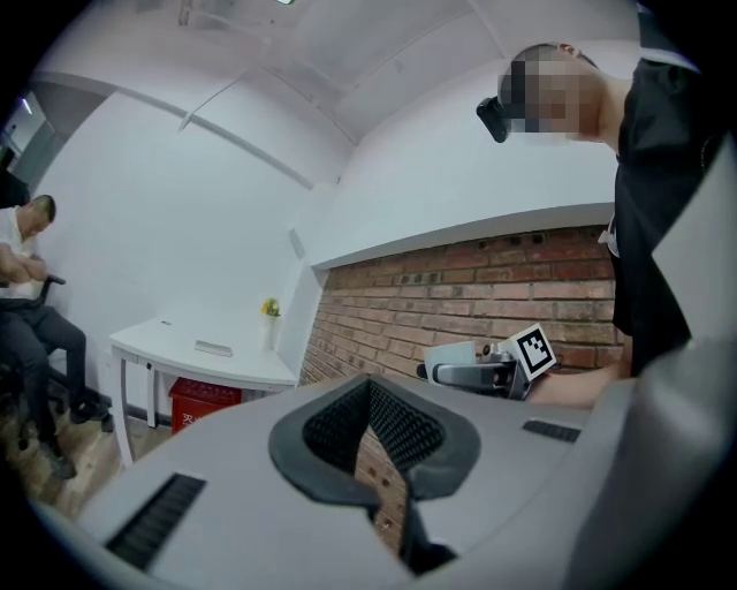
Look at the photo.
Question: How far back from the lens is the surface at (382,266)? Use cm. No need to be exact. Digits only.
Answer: 86

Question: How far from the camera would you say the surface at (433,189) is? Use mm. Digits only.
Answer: 593

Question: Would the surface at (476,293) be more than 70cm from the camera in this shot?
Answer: No.

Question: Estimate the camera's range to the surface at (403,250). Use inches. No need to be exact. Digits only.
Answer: 28

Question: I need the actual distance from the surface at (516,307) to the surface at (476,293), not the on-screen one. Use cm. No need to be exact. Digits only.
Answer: 13

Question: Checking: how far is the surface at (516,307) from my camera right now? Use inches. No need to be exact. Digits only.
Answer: 16

